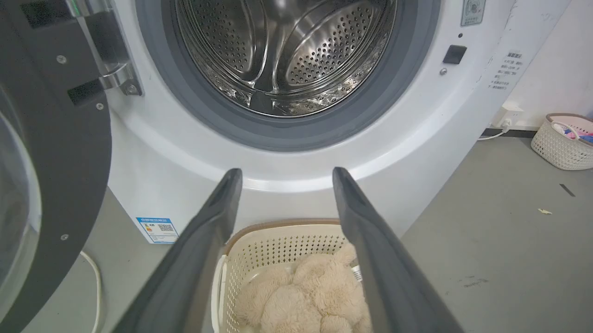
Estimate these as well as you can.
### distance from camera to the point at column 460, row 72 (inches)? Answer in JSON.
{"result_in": 11.3}

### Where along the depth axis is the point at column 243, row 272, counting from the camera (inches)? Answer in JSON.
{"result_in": 17.8}

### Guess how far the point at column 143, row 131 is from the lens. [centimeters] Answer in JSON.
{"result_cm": 32.6}

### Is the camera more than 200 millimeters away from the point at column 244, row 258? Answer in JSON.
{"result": true}

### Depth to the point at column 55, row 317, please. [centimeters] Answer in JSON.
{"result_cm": 42.7}

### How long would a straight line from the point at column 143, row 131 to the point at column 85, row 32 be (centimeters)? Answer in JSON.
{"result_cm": 13.4}

